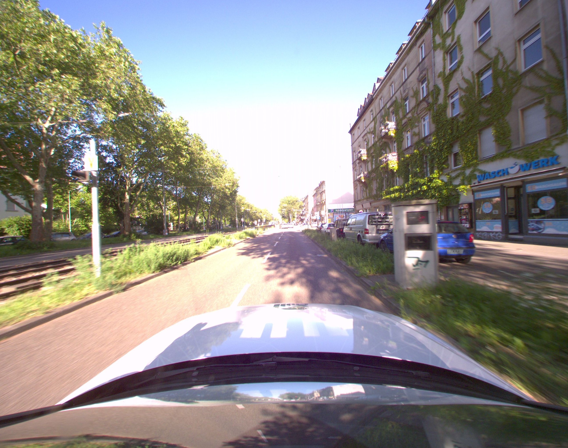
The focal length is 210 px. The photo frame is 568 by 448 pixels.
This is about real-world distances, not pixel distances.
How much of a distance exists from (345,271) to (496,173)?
1260cm

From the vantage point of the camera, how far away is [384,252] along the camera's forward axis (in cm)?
602

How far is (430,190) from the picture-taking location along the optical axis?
1799 centimetres

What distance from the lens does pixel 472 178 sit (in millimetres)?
14088

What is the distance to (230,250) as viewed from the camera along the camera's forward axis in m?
12.1

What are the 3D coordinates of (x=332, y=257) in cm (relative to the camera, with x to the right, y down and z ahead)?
(193, 148, 923)

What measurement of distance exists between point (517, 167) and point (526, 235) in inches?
141

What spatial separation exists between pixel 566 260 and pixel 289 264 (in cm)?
889

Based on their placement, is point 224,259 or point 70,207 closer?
point 224,259

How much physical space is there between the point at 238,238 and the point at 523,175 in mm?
18206

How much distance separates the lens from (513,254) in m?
8.05

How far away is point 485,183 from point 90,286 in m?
18.8

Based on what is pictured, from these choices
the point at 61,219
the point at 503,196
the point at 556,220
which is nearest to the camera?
the point at 556,220

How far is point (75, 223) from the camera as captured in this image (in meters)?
40.8

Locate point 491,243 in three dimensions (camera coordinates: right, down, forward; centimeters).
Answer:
(1073, 110, 1121)

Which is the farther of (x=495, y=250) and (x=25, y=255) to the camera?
(x=25, y=255)

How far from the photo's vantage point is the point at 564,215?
1006cm

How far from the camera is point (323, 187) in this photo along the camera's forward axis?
68443 millimetres

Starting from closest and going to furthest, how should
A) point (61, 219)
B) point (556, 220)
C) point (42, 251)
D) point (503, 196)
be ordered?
point (556, 220)
point (503, 196)
point (42, 251)
point (61, 219)

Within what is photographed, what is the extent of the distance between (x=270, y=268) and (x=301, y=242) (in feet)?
32.5

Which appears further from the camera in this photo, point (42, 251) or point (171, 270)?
point (42, 251)

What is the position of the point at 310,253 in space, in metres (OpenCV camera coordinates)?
(1.16, 1.58, 11.03)

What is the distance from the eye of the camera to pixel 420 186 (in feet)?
62.6
